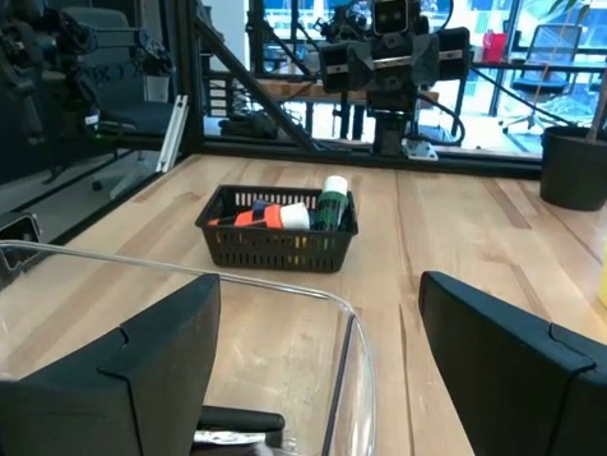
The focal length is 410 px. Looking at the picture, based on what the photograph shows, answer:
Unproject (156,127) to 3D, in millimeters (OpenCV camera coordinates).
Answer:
(-299, -204, 830)

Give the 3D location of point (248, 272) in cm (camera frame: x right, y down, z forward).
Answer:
(-5.6, 4.5, 41.8)

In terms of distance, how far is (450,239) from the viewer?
0.500 meters

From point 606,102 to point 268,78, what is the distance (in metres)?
1.421

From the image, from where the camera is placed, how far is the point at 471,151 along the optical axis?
2.534 feet

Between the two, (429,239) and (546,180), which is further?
(546,180)

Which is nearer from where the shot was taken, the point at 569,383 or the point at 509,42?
the point at 569,383

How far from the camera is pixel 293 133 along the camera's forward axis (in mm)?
741

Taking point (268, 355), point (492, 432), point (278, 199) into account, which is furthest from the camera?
point (278, 199)

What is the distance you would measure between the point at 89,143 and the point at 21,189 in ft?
8.434

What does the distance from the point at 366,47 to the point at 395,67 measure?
0.046 meters

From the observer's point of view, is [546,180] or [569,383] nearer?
[569,383]

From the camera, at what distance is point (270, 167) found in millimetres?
716

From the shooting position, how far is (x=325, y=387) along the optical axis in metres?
0.291

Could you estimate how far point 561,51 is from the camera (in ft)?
13.074

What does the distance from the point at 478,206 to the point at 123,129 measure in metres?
0.678

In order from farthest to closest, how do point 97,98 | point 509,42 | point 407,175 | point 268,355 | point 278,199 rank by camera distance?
1. point 509,42
2. point 97,98
3. point 407,175
4. point 278,199
5. point 268,355

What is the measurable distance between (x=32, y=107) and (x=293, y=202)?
1.687ft

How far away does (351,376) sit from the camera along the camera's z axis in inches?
11.82

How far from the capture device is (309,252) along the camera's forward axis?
1.341ft

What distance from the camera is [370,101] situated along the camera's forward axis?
69.0cm

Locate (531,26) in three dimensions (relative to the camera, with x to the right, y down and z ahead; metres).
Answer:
(2.152, -1.907, 3.945)

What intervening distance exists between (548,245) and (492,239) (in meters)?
0.064
